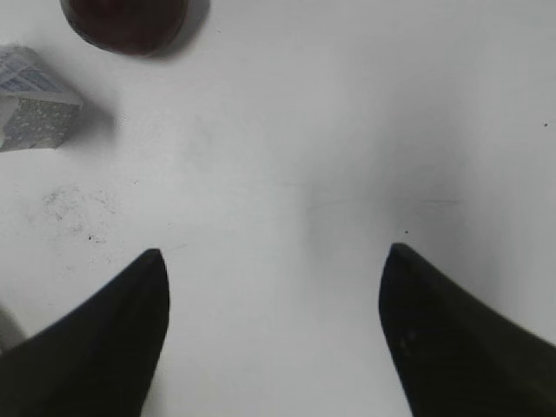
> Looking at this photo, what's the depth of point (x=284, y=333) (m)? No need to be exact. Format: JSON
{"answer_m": 0.33}
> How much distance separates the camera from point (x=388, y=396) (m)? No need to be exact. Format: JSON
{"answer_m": 0.34}
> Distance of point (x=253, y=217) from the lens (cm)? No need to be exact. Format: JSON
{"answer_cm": 31}
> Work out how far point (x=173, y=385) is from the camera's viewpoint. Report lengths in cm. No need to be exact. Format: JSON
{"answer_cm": 33}
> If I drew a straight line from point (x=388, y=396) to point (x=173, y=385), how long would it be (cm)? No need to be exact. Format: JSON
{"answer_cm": 17}
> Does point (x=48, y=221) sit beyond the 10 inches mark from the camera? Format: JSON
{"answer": true}
